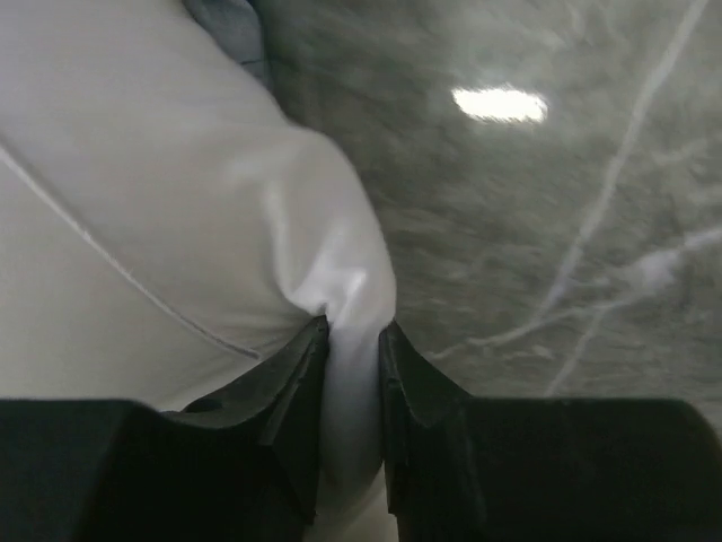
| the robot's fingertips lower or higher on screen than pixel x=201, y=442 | higher |
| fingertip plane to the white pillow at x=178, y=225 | 1.9 inches |
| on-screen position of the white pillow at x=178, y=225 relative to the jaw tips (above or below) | above |
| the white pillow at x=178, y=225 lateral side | left |
